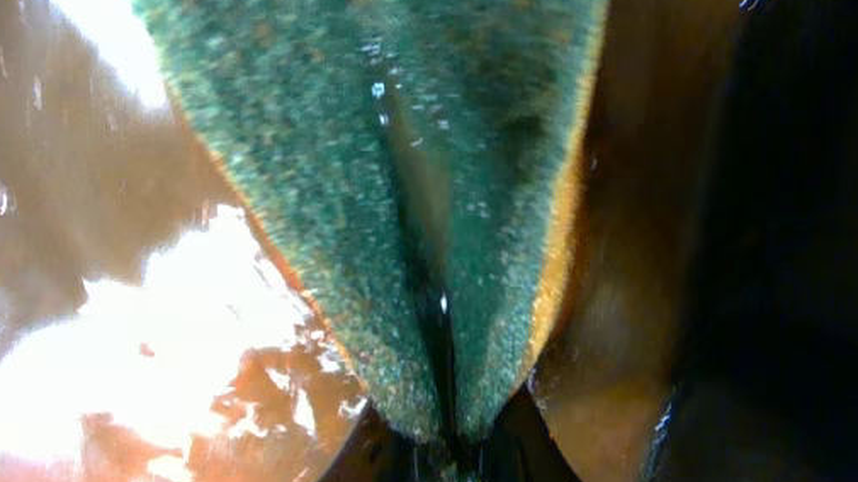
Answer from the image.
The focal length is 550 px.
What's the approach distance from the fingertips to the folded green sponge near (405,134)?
0.5 inches
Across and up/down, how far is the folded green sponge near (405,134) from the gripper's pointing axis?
0.3 inches to the left, 1.6 inches up
